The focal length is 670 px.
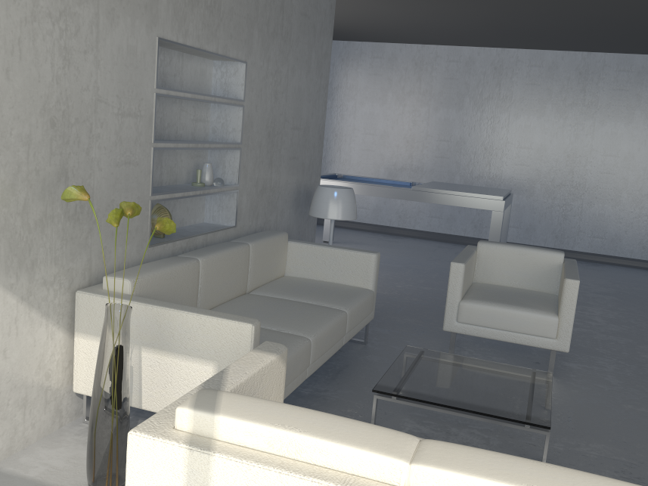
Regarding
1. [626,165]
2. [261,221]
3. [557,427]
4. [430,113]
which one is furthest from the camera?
[430,113]

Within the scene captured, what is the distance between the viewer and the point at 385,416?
3.20m

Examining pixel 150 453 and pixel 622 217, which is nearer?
pixel 150 453

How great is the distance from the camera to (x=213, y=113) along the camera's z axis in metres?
4.05

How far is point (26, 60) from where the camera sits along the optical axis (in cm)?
236

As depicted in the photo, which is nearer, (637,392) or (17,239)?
(17,239)

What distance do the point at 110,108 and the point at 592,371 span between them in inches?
125

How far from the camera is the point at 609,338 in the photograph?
4885 mm

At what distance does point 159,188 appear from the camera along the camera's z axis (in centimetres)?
353

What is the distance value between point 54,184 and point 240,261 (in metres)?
1.29

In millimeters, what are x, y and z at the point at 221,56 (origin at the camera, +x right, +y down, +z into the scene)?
(-556, -1017, 3650)

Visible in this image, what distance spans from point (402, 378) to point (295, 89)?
7.75ft

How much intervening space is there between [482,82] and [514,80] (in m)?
0.39

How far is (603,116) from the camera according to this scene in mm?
7992

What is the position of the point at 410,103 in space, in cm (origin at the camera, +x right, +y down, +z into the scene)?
(113, -181, 872)

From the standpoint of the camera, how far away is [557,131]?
8175 mm

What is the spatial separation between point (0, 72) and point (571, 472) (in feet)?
6.89

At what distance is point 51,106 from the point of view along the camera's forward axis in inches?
98.4

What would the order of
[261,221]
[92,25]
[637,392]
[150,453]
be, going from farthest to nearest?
[261,221], [637,392], [92,25], [150,453]

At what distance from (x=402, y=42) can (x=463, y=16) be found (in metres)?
2.24

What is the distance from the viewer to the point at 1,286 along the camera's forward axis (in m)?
2.39

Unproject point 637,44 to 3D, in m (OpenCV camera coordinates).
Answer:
(3.32, -2.11, 7.09)
